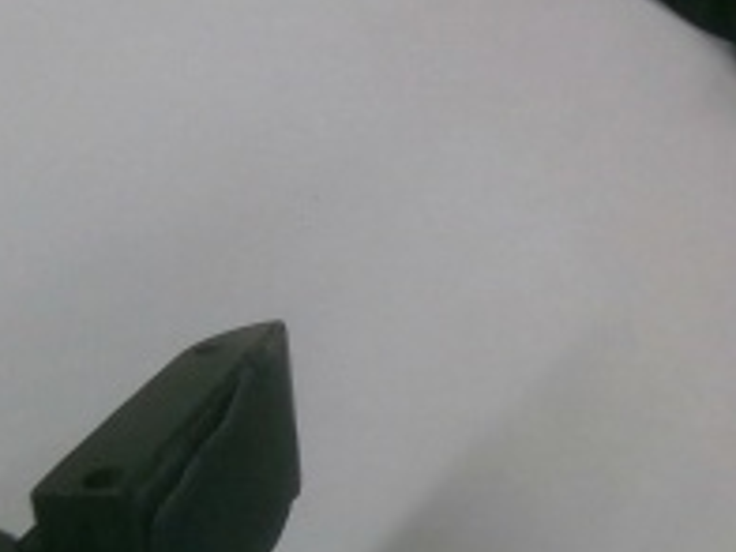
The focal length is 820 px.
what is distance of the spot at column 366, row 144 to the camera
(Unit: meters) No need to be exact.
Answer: roughly 0.20 meters
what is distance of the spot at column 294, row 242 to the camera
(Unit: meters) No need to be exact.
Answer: roughly 0.18 meters
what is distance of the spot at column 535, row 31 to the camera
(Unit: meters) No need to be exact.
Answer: roughly 0.24 meters
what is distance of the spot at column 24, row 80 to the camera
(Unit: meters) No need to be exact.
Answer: roughly 0.21 meters
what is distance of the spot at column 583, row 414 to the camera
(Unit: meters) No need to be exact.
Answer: roughly 0.16 meters
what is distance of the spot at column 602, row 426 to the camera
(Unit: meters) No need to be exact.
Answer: roughly 0.16 meters
